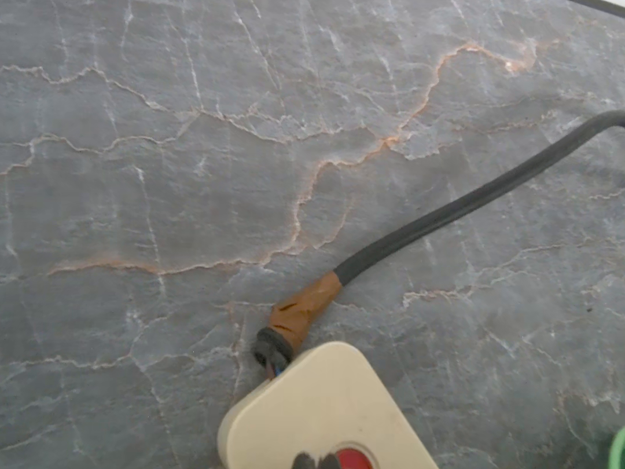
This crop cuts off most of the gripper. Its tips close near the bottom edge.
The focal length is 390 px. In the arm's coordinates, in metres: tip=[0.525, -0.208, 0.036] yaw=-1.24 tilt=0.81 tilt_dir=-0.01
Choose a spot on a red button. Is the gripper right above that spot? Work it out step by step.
Red button: at (353, 459)
Where the gripper would land: (280, 443)
Error right in the image ≈ 0.013 m
Error up in the image ≈ 0.000 m
Image right, in the arm's axes = (cos(yaw), sin(yaw)) = (cos(-1.24), sin(-1.24)) = (0.325, -0.946)
Image up, in the arm's axes = (-sin(yaw), cos(yaw)) = (0.946, 0.325)
Move = error right × image right + error up × image up = 0.013 × (0.325, -0.946) + 0.000 × (0.946, 0.325) = (0.004, -0.012) m
Goal = tip + move = (0.525, -0.208) + (0.004, -0.012) = (0.529, -0.220) m
Distance to move = √(0.004² + (-0.012)²) = 0.013 m
Lined up (within 0.02 m)? 0.013 < 0.02, so yes
